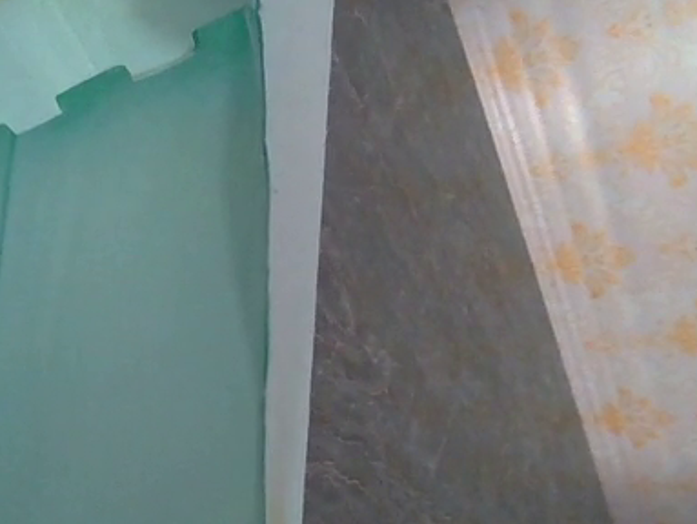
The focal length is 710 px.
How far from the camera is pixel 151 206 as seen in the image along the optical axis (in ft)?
0.476

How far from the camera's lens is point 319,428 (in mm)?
281

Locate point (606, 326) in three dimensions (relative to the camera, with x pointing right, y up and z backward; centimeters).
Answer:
(18.3, -4.7, -52.9)

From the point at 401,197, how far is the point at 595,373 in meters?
0.273

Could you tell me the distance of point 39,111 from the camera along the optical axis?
15.9cm

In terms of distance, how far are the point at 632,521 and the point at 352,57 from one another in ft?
1.589

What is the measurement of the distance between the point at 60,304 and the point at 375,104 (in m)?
0.233

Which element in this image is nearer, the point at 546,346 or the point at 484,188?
the point at 484,188

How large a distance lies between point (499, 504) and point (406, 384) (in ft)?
0.425

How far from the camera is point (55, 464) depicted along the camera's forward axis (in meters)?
0.142

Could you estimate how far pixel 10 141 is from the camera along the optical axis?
173 millimetres

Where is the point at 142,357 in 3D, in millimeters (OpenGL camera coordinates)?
(-41, -19, -138)

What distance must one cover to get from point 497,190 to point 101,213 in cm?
36.5

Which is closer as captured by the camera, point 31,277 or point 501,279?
point 31,277

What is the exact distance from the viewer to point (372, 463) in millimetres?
312

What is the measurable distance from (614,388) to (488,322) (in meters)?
0.173

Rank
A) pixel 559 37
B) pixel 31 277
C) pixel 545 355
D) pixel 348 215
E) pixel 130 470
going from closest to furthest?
pixel 130 470, pixel 31 277, pixel 348 215, pixel 559 37, pixel 545 355

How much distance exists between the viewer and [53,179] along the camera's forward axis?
0.162m

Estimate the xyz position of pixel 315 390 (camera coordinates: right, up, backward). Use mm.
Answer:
(-13, -51, -282)

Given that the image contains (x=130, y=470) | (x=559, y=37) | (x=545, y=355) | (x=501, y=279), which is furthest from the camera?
(x=545, y=355)

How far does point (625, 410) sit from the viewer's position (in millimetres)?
561

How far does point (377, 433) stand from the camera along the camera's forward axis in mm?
318

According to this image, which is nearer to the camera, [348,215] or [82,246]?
[82,246]
